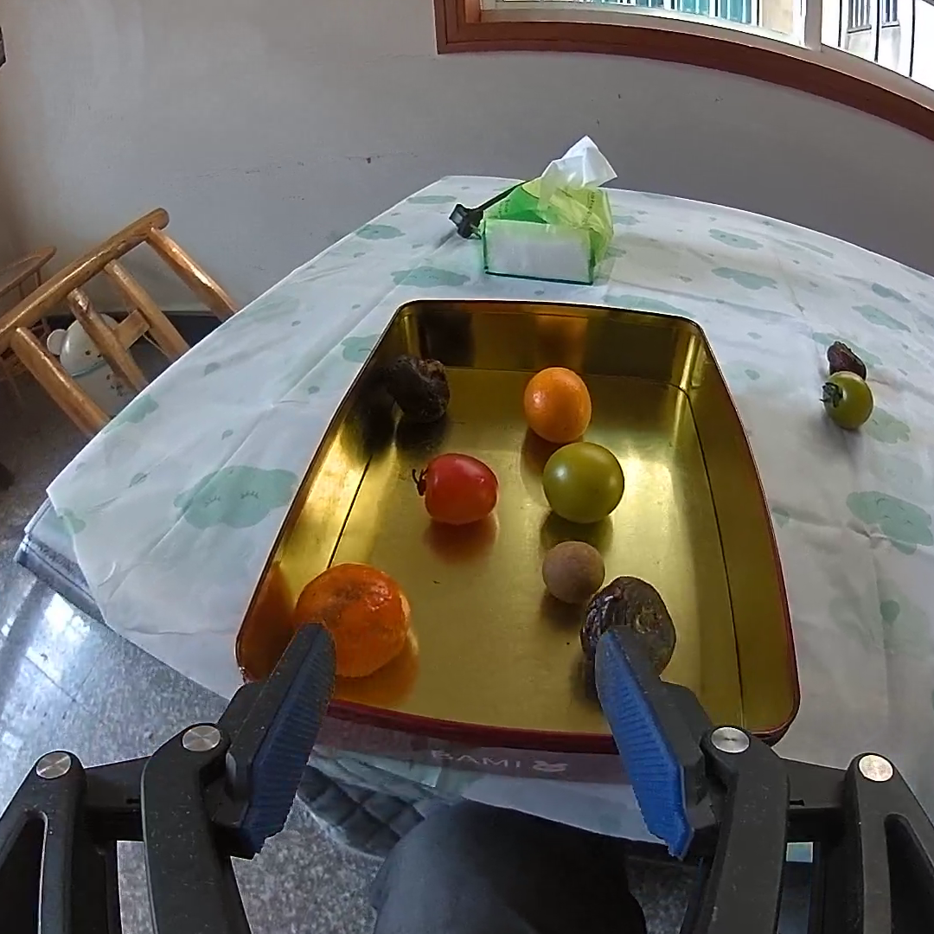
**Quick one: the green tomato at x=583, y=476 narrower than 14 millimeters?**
No

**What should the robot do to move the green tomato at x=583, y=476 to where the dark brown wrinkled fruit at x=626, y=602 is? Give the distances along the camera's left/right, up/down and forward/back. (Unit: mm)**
Right by 6 millimeters, down by 45 millimeters, back by 43 millimeters

